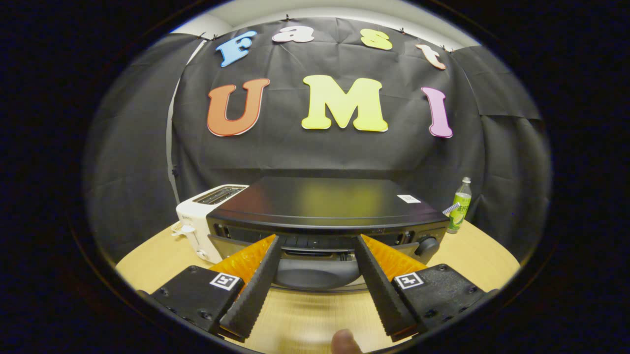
ok so the white toaster near <199, 223> and the door near <315, 270>, which one is further away from the camera in this shot -> The white toaster
ok so point <282, 67> and point <273, 216>, which one is further away from the camera in this shot -> Point <282, 67>
ok so the knob near <426, 245> and point <191, 159>, which one is further away from the camera in this shot -> Point <191, 159>
ok so the toaster oven near <325, 206> and point <378, 192>, which one is further away from the camera in this shot -> Point <378, 192>
ok so point <345, 240> and point <267, 264>, which one is further away from the camera in this shot -> Point <345, 240>
